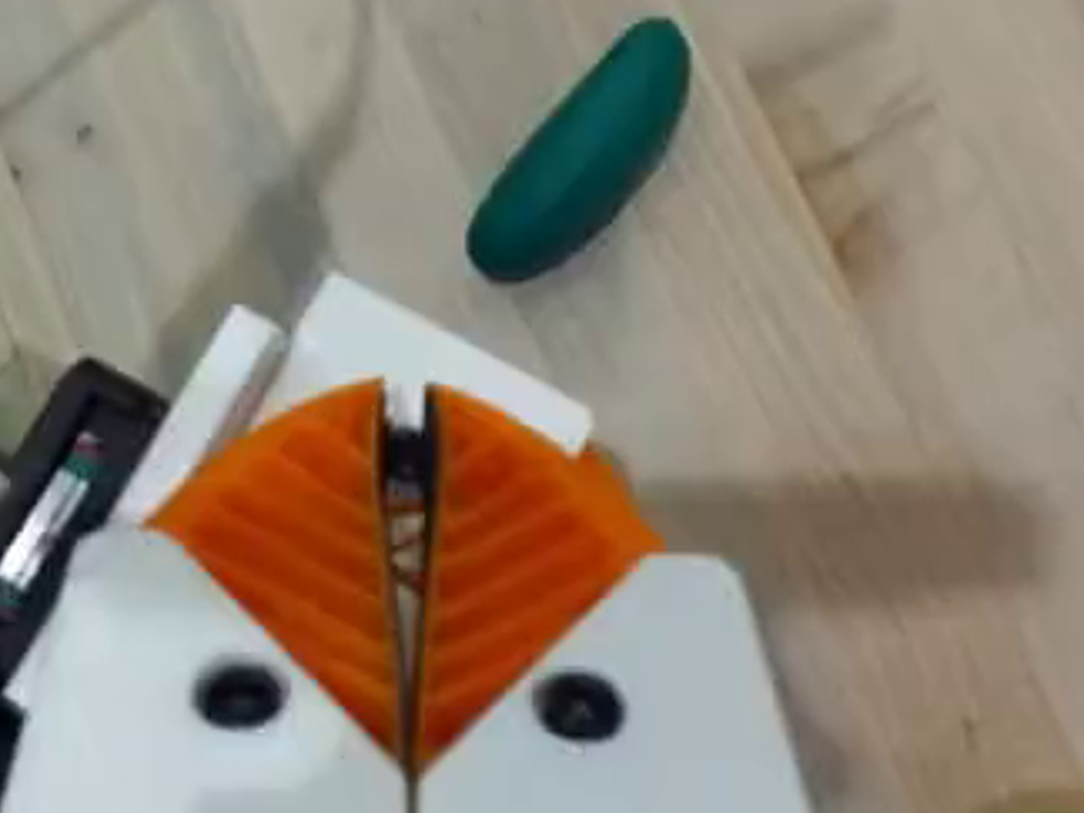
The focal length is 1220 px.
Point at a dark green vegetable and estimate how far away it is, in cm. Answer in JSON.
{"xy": [577, 175], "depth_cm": 34.8}
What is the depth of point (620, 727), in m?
0.11
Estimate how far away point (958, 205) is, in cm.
36.1
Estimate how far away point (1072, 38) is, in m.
0.36
